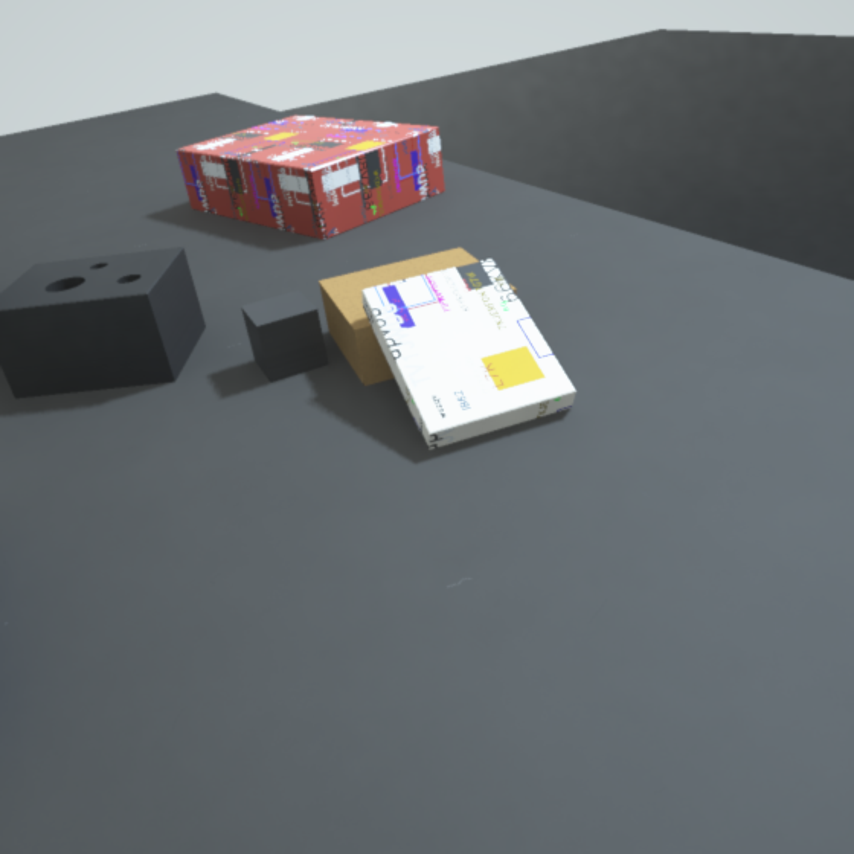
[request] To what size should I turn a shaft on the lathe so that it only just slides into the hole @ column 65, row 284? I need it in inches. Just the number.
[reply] 0.7
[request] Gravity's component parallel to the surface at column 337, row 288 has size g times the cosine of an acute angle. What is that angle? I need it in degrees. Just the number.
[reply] 89
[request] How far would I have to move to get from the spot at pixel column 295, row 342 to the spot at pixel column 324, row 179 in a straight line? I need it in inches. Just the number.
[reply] 7.5
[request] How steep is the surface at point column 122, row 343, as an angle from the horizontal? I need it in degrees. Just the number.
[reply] 90
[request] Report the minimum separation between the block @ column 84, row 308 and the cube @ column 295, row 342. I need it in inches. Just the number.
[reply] 1.3
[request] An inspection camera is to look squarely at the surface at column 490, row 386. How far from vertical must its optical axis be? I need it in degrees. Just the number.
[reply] 23
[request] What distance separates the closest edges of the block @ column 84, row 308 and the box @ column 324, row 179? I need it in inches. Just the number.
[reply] 5.1
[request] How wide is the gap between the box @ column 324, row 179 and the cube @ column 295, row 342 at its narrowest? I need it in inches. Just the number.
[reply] 6.1
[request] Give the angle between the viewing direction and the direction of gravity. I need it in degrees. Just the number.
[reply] 59
